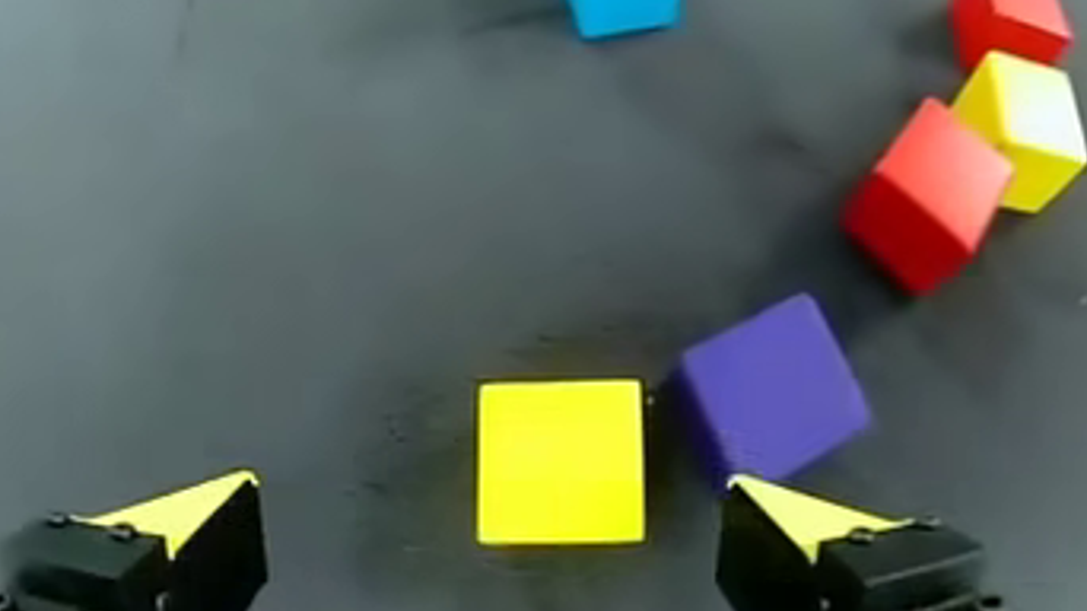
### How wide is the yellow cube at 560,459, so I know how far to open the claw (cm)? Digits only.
3.1

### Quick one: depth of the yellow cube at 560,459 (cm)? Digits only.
11.6

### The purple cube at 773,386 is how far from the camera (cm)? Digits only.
11.5

